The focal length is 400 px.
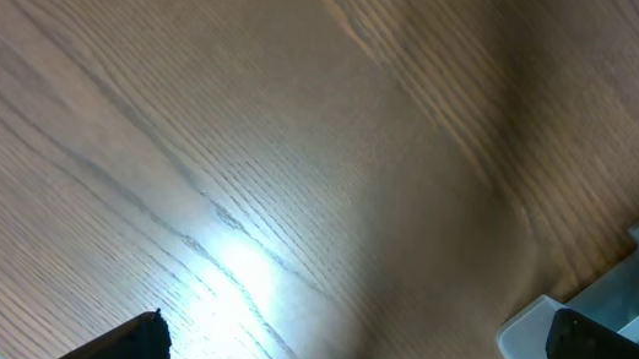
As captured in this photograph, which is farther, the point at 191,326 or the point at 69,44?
the point at 191,326

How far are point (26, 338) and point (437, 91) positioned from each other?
455mm

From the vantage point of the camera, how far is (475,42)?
34.9cm

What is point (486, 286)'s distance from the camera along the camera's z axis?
1.243ft

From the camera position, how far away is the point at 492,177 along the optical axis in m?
0.365

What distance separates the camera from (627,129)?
35.6 cm

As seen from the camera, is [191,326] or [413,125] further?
[191,326]

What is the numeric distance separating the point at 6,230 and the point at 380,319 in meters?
0.358

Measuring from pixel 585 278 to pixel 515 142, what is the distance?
0.159 metres

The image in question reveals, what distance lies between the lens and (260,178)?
0.369 metres

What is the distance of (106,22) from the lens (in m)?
0.356

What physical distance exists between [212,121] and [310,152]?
3.59 inches

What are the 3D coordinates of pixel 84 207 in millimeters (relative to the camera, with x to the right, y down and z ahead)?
(-214, 26, 378)

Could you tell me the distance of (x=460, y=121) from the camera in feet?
1.176

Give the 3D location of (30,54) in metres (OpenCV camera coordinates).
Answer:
(-0.247, -0.107, 0.362)

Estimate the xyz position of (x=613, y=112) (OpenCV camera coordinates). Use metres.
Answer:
(0.277, -0.064, 0.354)

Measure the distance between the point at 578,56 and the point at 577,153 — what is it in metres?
0.089

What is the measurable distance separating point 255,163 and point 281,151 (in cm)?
2.6

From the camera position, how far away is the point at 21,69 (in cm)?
36.3

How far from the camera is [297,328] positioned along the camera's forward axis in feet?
1.275
